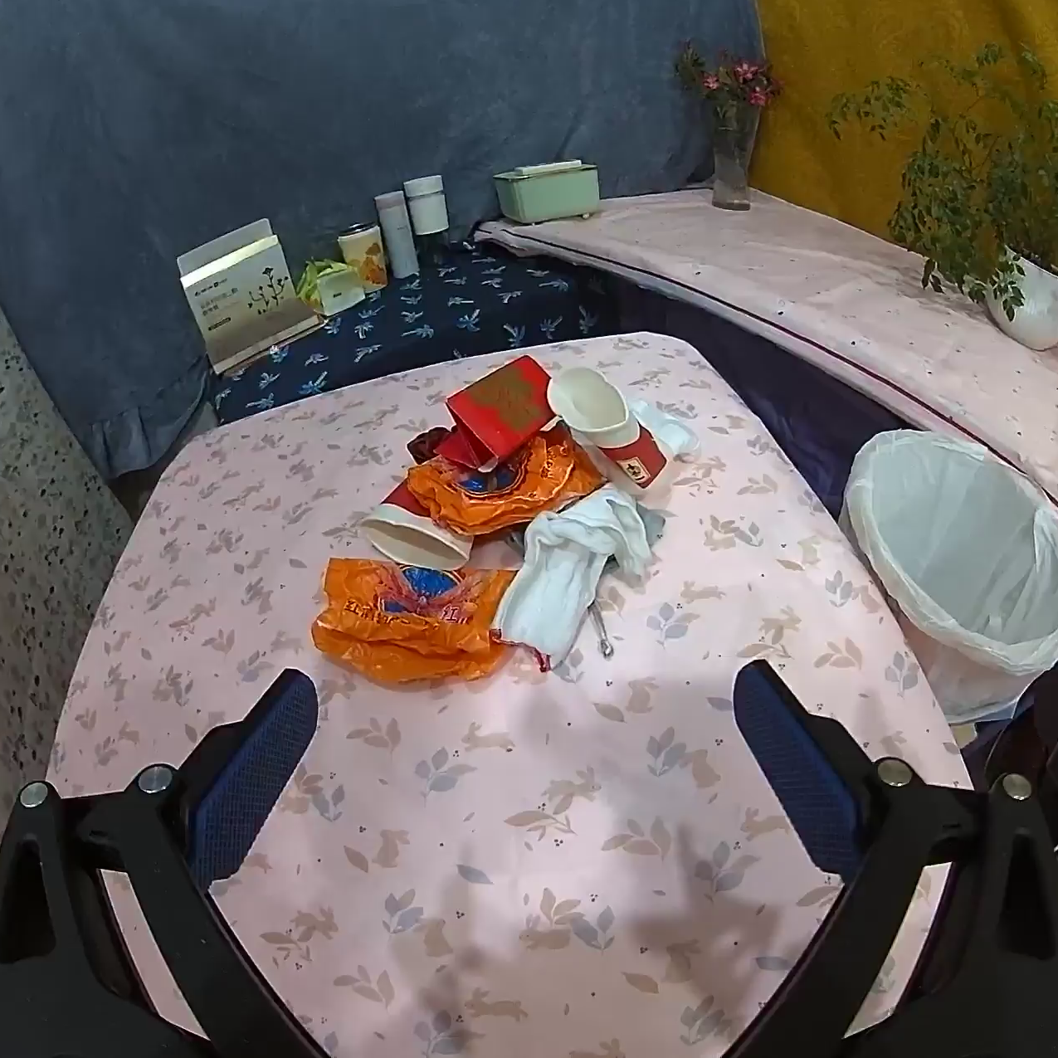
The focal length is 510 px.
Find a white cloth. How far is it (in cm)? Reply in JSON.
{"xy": [568, 546], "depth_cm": 30.1}
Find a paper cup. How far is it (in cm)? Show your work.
Location: (402, 531)
Endpoints: (377, 506), (455, 568)
Size in the image = sqrt((455 - 377)^2 + (568 - 506)^2) = 100 px
Actual size: about 7.3 cm
Distance from the camera = focal length * actual size / size in the image = 510 * 7.3 / 100 = 37.2 cm
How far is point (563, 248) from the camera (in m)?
0.822
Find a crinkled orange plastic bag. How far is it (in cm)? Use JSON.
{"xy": [402, 625], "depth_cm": 31.8}
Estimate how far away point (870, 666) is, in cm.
25.7
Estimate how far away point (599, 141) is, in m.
0.975
